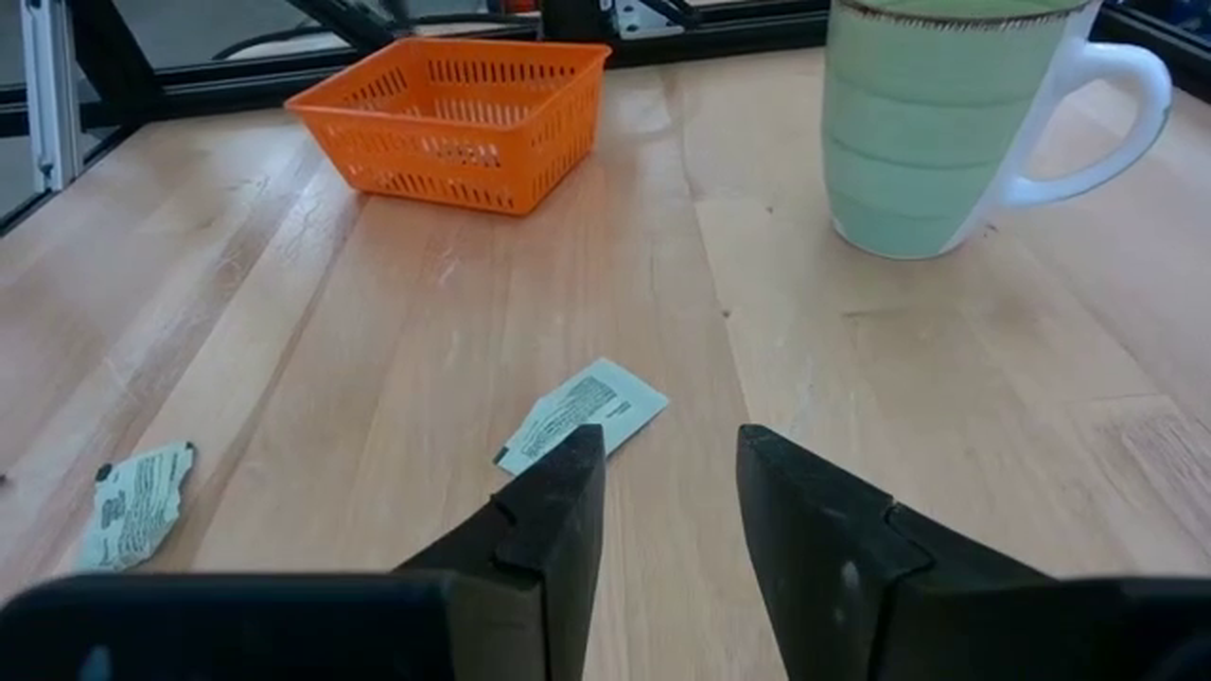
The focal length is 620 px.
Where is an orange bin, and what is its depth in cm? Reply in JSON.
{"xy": [460, 129], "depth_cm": 29.6}
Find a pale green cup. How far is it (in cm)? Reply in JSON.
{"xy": [952, 72], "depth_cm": 20.4}
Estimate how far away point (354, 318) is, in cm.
27.9
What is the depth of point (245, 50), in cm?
55.8
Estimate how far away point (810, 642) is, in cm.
7.6
